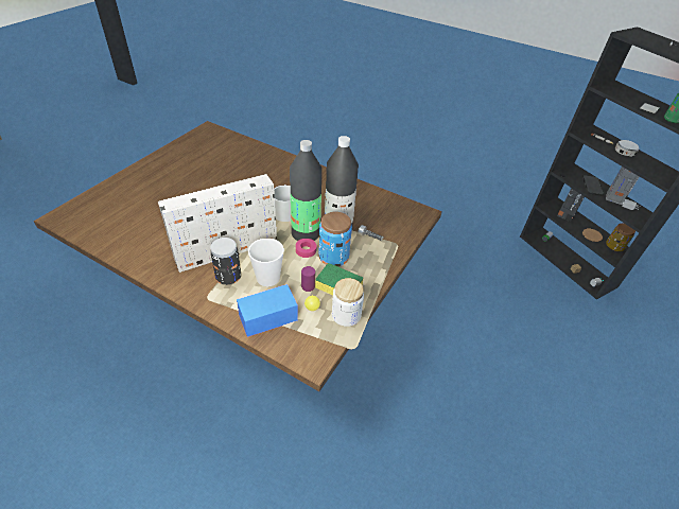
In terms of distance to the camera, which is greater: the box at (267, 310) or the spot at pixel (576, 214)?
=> spot at pixel (576, 214)
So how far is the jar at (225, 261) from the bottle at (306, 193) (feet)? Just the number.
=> 0.9
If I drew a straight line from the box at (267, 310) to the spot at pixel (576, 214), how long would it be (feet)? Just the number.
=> 6.3
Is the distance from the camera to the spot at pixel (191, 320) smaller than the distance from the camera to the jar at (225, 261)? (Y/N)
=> N.
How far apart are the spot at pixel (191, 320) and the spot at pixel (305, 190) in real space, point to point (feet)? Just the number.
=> 3.6
